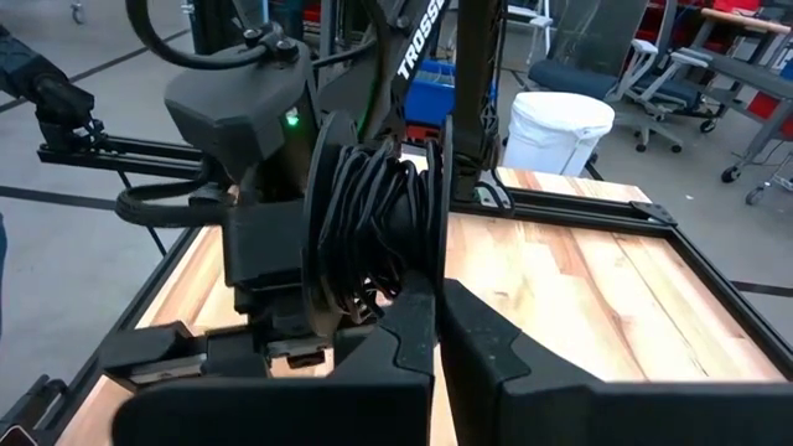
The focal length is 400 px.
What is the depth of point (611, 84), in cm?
243.0
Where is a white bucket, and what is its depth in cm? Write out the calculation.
Pixel: (560, 122)
Edges: (509, 125), (597, 140)
Apparent size = √((597 - 509)² + (140 - 125)²) = 89 px
True size ≈ 37.1 cm
Distance from the camera = focal length × true size / apparent size = 400 × 37.1 / 89 = 166.7 cm
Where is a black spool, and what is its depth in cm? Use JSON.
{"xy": [376, 203], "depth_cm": 12.3}
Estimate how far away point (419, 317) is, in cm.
7.8
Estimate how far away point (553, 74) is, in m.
2.458
